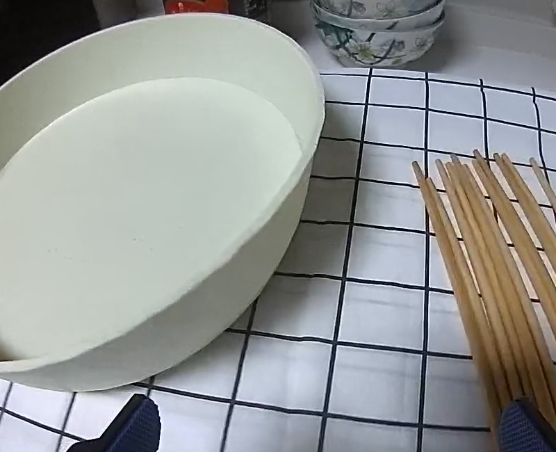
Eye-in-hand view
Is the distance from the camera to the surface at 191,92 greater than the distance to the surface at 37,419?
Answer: Yes
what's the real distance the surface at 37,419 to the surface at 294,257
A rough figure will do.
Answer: 7 in
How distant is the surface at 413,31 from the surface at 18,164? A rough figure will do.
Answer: 13 in
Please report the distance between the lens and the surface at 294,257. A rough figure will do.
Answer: 10 in
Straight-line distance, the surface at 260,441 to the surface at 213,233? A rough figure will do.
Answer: 5 in
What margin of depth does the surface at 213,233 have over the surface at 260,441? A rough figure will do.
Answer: 2 in
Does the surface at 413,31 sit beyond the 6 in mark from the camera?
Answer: Yes
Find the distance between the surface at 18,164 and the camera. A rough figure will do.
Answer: 12 in
